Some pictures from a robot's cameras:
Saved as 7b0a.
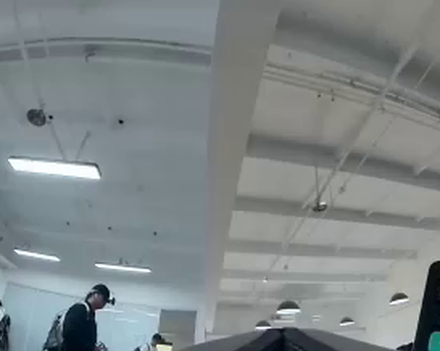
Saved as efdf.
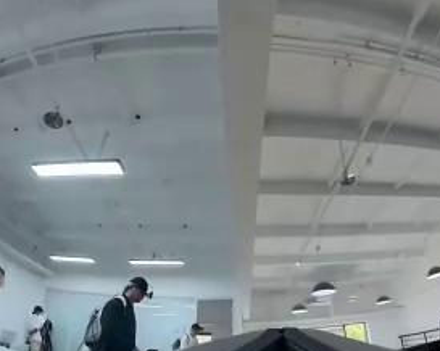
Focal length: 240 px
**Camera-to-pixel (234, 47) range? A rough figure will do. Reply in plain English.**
Pixel (234, 47) sits about 94 cm away.

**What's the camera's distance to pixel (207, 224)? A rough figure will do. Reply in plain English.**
Estimated at 529 cm.

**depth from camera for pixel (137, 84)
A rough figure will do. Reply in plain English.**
Approximately 282 cm.

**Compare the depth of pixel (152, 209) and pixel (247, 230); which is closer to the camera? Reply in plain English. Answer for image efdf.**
Closer: pixel (247, 230)

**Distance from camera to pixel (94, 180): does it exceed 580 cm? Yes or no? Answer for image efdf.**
no

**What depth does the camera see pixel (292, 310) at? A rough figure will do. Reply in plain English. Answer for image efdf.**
Around 594 cm.

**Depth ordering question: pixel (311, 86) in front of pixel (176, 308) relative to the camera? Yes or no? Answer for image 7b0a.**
yes

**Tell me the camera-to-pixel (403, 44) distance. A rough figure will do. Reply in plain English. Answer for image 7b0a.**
I'd estimate 179 cm.

